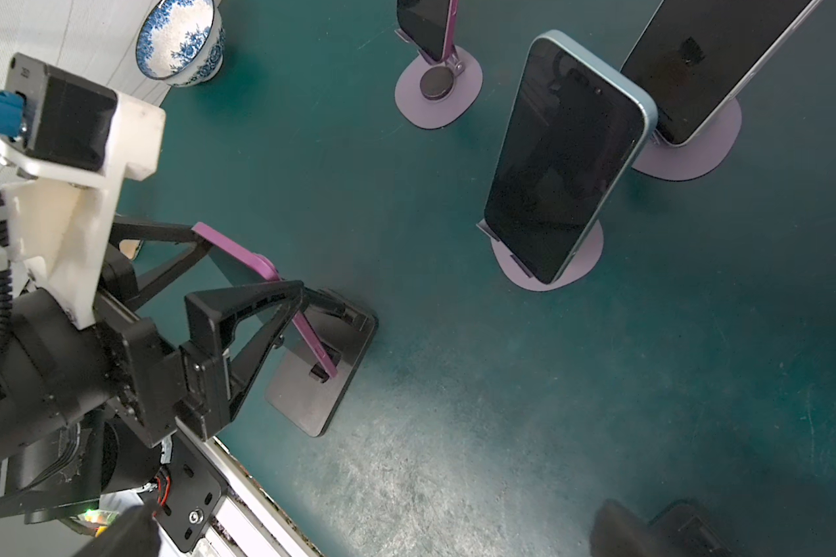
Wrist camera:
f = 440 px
(1) If one sentence says the phone located at (583, 116) is not left of centre and another says the phone located at (583, 116) is not right of centre, which sentence is wrong, the first or the second?
Solution: The second
(2) Is there more horizontal room between the lilac round-base stand located at (666, 163) and the left edge of the photo than between it and the right edge?
Solution: Yes
(3) Which side of the image has the lilac round-base stand located at (666, 163) in it, right or left?
Solution: Right
